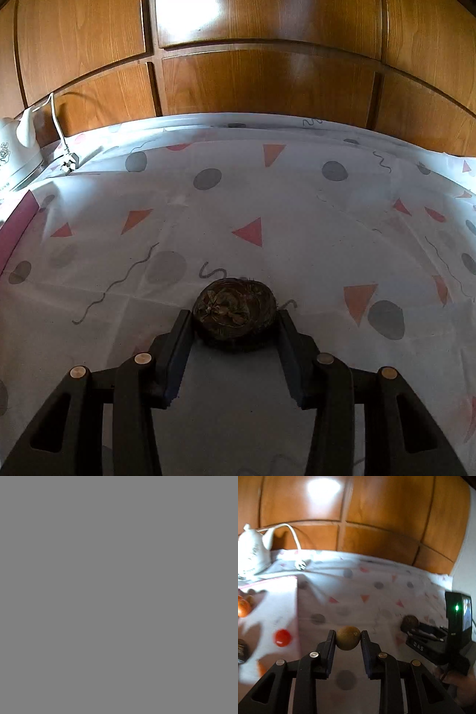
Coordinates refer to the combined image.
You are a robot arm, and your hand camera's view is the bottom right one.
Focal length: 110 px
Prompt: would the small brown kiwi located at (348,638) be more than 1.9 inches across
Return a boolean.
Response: False

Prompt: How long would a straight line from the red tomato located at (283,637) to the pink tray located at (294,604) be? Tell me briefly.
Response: They're about 3.6 inches apart.

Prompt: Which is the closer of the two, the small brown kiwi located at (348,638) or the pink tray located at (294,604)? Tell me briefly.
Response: The small brown kiwi is nearer the lens.

